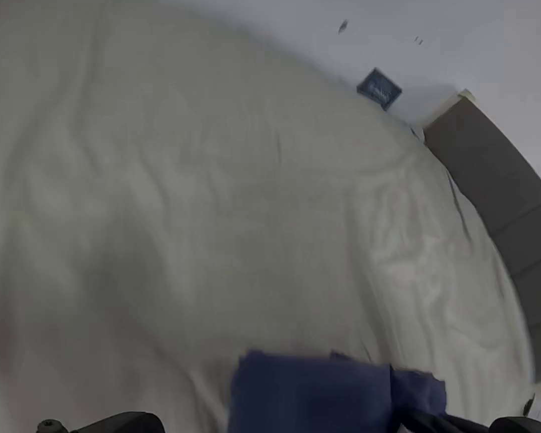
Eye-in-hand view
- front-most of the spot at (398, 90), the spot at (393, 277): the spot at (393, 277)
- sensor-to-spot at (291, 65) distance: 681 millimeters
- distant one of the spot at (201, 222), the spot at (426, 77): the spot at (426, 77)
